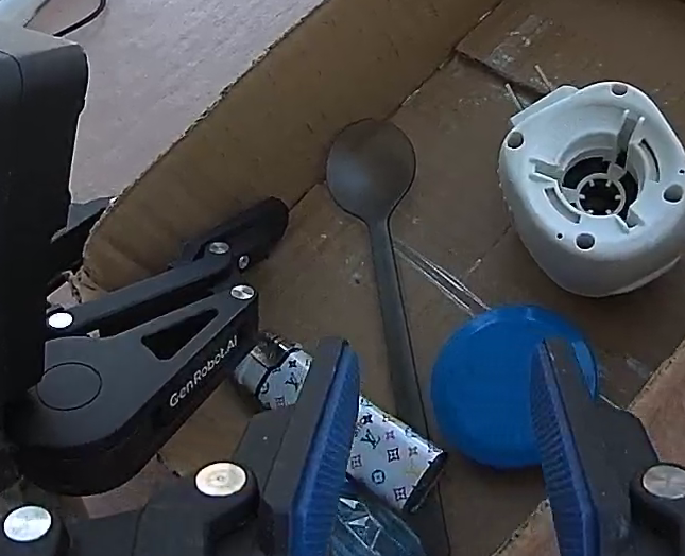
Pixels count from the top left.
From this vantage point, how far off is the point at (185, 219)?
around 24.1 cm

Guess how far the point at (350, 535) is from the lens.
around 17.0 cm

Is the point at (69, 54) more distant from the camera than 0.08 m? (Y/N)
Y

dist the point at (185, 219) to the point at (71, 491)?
around 12.0 cm

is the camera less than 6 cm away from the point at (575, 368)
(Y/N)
N

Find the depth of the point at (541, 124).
around 17.7 cm

